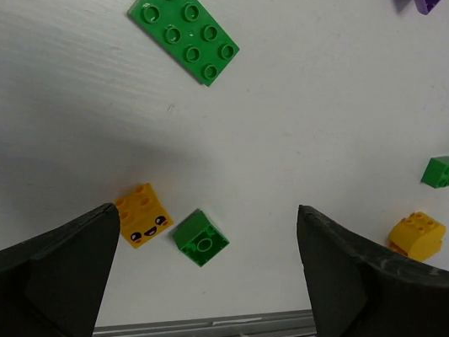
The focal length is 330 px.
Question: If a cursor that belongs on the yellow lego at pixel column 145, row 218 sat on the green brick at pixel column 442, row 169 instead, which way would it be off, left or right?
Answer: right

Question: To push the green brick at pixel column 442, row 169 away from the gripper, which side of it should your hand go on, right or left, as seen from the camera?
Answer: left

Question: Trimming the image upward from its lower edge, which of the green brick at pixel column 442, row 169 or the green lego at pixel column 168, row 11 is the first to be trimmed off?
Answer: the green brick

